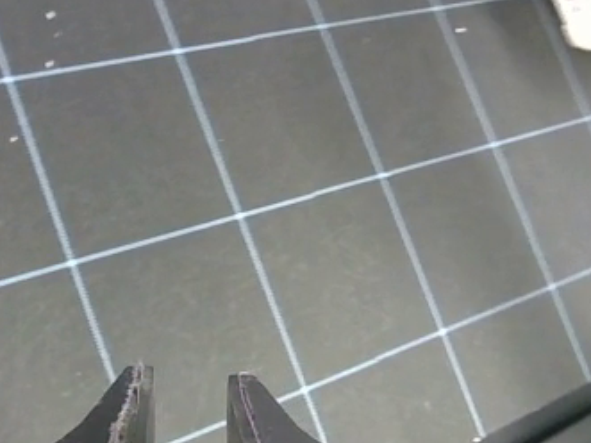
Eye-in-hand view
Tell me by how much the spot at pixel (440, 133) is farther from the camera than the spot at pixel (38, 295). I need it in centimetres. Reply in plain English.
Depth difference is 16.2cm.

Tell me by how much the spot at pixel (582, 334) is farther from the camera than the spot at pixel (211, 324). I need it in centimetres. Reply in plain English.
Depth difference is 12.8cm.

distance camera the spot at pixel (281, 158)
I need it in centimetres. Reply in plain English.
Maybe 44.3cm.

What's the range from the camera to the spot at pixel (104, 149) in centimetres? Reply in plain English.
Depth: 39.0cm.

Is distance camera to the spot at pixel (161, 106) smaller than 20cm?
No.

Let me check the distance from the spot at pixel (281, 158) to the spot at pixel (211, 324). I need it in centimetres. Reply in plain English.
That's roughly 11.7cm.

